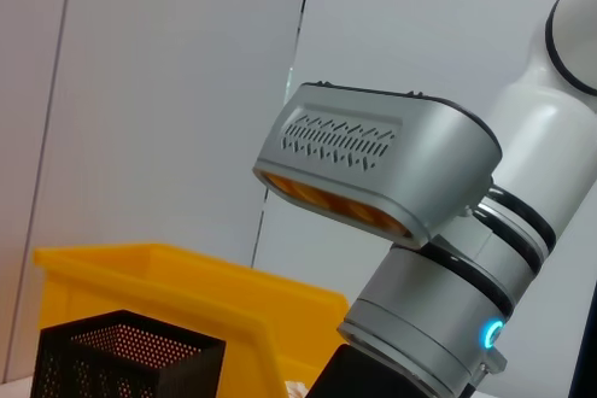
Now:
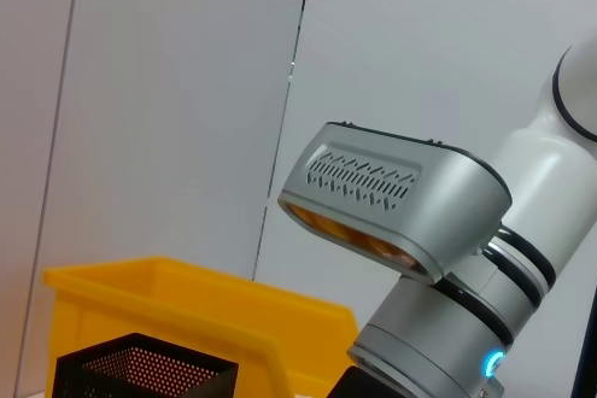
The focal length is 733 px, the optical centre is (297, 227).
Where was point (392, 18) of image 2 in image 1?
[394, 11]
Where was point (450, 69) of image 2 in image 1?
[451, 62]
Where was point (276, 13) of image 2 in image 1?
[277, 4]
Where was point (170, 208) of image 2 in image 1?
[167, 195]
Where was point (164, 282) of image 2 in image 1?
[158, 267]
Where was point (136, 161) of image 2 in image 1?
[132, 145]
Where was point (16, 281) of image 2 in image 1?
[7, 261]
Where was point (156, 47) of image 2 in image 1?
[154, 32]
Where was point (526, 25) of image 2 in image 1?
[528, 19]
